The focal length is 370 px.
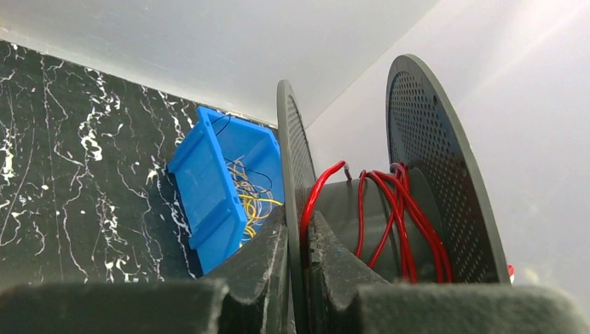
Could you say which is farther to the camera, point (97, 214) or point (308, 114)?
point (308, 114)

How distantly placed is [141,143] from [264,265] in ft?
1.802

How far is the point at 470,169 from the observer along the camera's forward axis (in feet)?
0.445

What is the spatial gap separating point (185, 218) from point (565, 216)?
0.638 metres

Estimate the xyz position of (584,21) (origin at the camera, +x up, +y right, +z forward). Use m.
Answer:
(0.265, 0.528, 0.656)

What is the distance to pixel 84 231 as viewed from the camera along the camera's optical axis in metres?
0.427

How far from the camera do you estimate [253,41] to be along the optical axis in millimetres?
745

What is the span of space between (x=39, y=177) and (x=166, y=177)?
172 mm

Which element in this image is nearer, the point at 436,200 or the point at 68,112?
the point at 436,200

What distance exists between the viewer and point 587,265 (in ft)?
1.939

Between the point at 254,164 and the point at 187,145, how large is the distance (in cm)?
14.0

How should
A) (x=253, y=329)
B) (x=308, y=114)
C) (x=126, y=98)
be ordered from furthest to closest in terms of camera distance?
(x=308, y=114) > (x=126, y=98) > (x=253, y=329)

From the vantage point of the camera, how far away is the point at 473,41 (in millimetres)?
783

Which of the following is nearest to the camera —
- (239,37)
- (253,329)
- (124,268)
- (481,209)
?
(253,329)

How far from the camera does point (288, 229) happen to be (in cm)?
11.8

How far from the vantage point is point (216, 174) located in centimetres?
50.1

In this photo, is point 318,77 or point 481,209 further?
point 318,77

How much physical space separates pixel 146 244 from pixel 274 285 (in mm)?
440

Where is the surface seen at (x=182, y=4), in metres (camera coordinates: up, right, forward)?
(0.274, -0.190, 0.630)

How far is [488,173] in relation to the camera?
716 millimetres

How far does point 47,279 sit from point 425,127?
387 mm

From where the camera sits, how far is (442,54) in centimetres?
82.4

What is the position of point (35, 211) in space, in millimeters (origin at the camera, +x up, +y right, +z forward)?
(-49, -282, 403)
